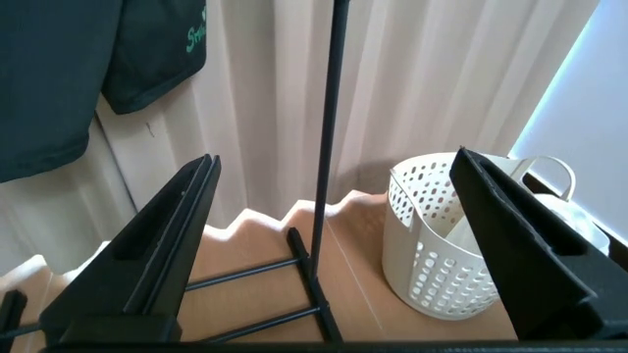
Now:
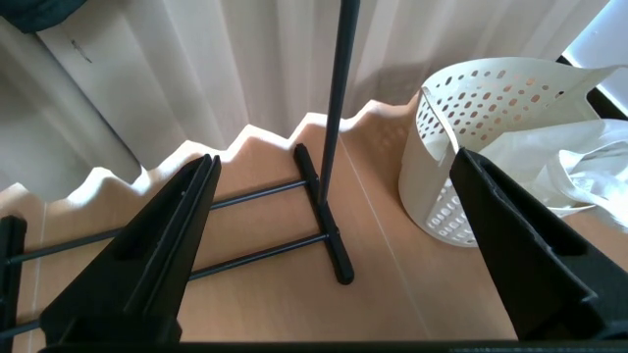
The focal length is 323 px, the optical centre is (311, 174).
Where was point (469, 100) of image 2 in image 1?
[434, 187]
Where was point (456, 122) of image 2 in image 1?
[427, 206]
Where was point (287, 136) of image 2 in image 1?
[279, 219]
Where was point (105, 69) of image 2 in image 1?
[140, 155]
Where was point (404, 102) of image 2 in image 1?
[382, 191]
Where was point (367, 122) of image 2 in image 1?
[351, 208]
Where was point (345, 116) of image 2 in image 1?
[331, 202]
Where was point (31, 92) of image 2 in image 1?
[75, 174]
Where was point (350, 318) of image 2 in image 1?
out of view
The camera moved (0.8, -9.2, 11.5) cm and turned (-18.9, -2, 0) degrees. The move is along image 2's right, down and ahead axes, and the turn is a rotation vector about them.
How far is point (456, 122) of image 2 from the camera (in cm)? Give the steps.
Match in image 1: (427, 206)
Lens distortion: small
Without the rotation = (427, 206) rotated by (18.9, 2, 0) degrees = (443, 98)
Shift in y = 98 − 122 = -24 px
Pixels from centre = 98 − 174 = -76 px
Depth = (focal length × move down − pixels from centre × move ahead) ÷ shift = (323 × (-9.2) − (-76) × 11.5) ÷ (-24) = (-2971.6 − (-874)) ÷ (-24) = -2097.6 ÷ (-24) = 87.4 cm
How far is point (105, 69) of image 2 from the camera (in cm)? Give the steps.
Match in image 1: (140, 155)
Lens distortion: small
Without the rotation = (140, 155) rotated by (18.9, 2, 0) degrees = (142, 43)
Shift in x = 142 − 105 = 37 px
Pixels from centre = 142 − 311 = -169 px
Depth = (focal length × move right − pixels from centre × move ahead) ÷ shift = (323 × 0.8 − (-169) × 11.5) ÷ 37 = (258.4 − (-1943.5)) ÷ 37 = 2201.9 ÷ 37 = 59.5 cm
